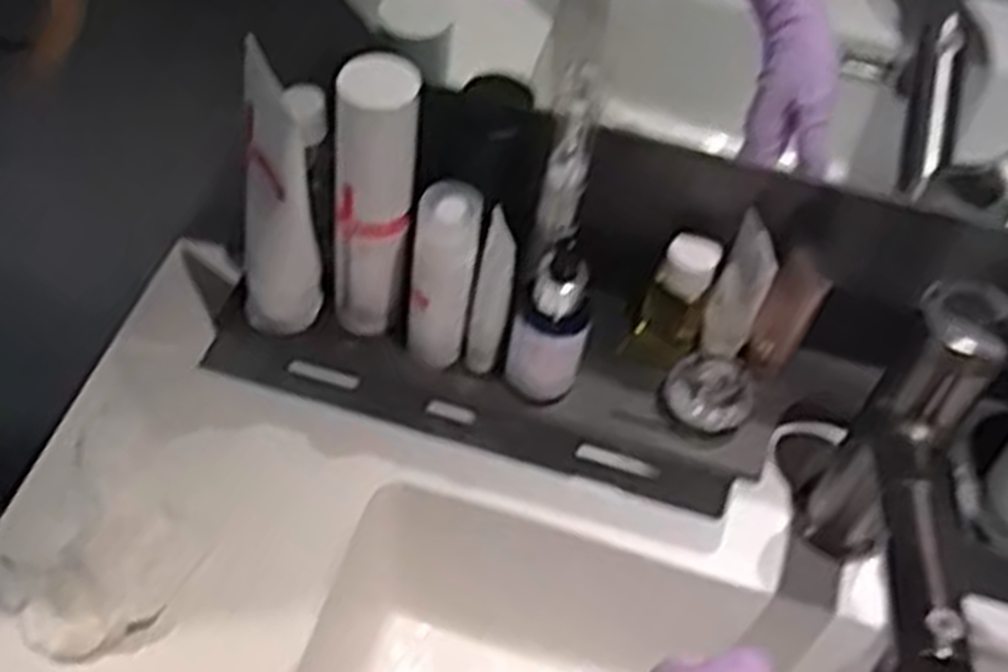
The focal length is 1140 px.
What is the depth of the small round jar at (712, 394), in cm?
59.5
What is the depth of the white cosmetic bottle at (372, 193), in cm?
56.5
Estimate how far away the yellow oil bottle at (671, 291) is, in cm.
61.0
